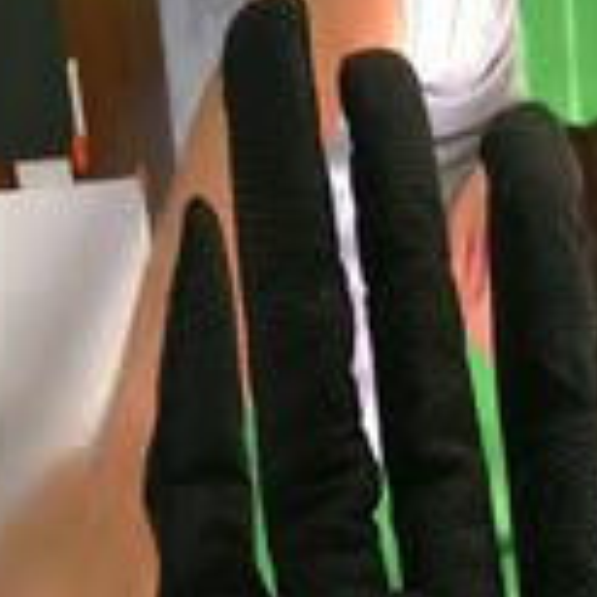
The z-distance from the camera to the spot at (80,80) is 36 centimeters.
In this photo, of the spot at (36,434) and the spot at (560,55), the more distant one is the spot at (560,55).
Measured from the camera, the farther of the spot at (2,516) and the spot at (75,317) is the spot at (75,317).
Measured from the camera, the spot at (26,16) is 32 centimeters away.
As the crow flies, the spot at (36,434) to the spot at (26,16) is 12 centimeters.
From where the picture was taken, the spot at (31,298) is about 30 centimeters away.
